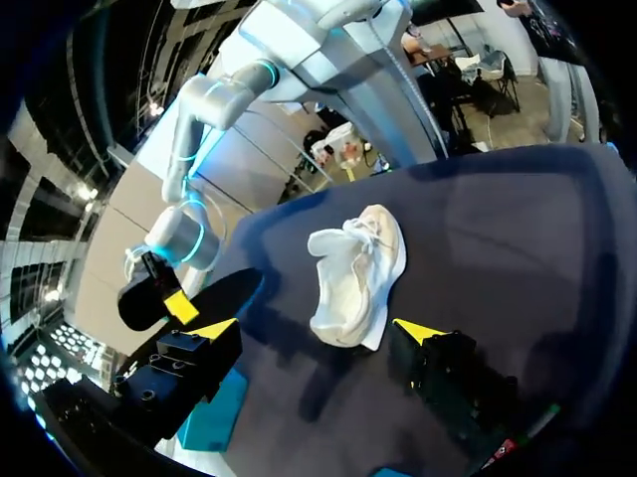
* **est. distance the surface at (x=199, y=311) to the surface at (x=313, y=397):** 29.5 cm.
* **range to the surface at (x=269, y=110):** 234.1 cm.
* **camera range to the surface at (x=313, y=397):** 33.3 cm.
